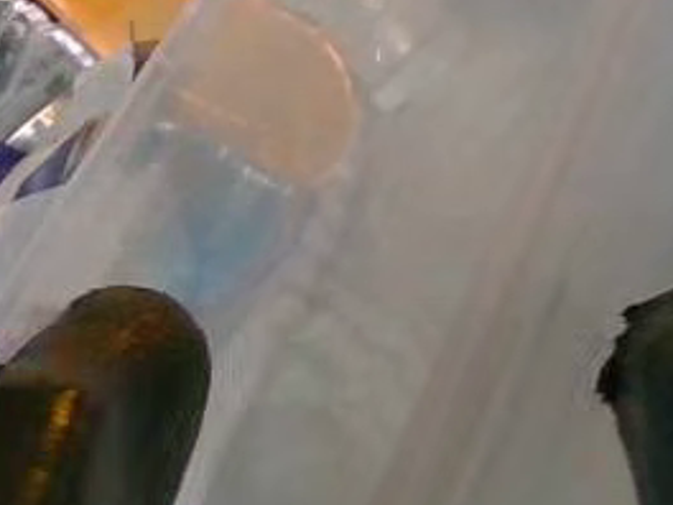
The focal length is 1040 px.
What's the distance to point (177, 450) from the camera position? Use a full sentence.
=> The distance from the camera to point (177, 450) is 9.6 cm.
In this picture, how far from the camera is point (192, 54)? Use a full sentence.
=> From the lens, point (192, 54) is about 20.6 cm away.
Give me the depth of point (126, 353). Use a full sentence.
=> From where the picture was taken, point (126, 353) is about 8.5 cm away.
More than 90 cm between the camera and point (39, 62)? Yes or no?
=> no
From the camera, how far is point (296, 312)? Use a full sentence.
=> The distance from the camera to point (296, 312) is 21.4 cm.
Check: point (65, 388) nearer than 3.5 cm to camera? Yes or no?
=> no
